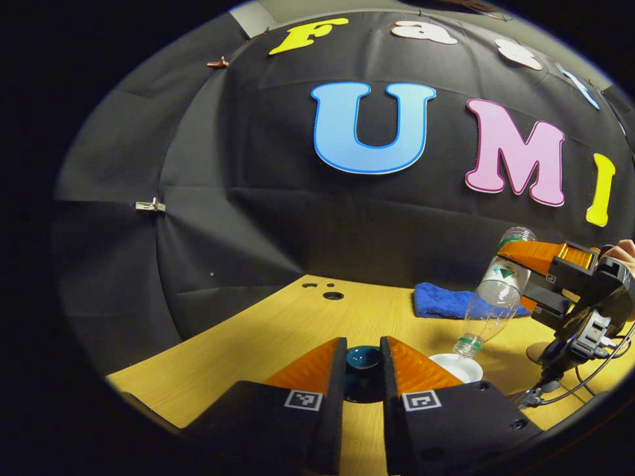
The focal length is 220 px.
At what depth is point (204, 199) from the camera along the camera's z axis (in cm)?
58.8

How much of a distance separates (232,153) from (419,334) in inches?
28.72

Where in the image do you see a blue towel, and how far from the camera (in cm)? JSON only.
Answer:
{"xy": [448, 301], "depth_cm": 41.4}

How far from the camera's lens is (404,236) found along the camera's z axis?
493mm

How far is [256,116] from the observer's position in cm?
52.6

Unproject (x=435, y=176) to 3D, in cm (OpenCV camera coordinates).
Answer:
(27.3, -16.9, 41.9)

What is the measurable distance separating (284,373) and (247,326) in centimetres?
29.6

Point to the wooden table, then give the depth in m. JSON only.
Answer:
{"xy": [253, 337], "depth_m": 0.310}

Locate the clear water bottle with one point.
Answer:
(495, 297)

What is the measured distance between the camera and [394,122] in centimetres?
41.5

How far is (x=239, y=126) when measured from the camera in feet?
1.799

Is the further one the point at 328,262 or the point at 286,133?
the point at 328,262

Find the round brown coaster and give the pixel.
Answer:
(536, 350)

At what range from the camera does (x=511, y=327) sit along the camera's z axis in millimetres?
257

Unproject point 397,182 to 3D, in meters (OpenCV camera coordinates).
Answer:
(0.185, -0.152, 0.457)

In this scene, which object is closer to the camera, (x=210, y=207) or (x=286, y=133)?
(x=286, y=133)

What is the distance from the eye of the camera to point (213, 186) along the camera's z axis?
23.33 inches

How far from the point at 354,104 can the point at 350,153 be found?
0.518 ft

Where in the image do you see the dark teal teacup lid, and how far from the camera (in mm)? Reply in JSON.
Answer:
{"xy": [363, 359], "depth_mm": 112}

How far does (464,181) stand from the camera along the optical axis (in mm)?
393

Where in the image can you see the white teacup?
(461, 367)

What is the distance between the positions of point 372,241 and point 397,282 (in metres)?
0.157
